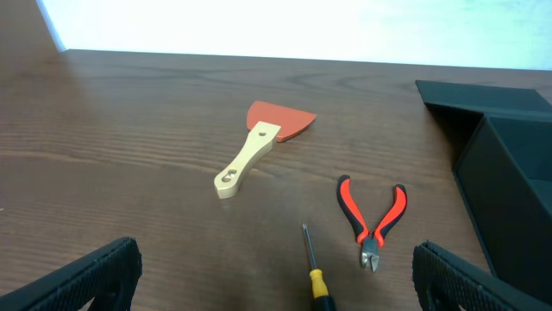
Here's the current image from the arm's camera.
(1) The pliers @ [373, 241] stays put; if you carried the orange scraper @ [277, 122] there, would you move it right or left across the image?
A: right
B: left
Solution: A
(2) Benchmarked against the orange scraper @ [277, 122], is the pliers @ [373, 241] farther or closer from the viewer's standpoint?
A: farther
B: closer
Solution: B
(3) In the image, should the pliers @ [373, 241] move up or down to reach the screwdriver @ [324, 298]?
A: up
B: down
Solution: B
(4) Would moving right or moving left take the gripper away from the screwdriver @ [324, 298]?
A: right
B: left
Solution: B
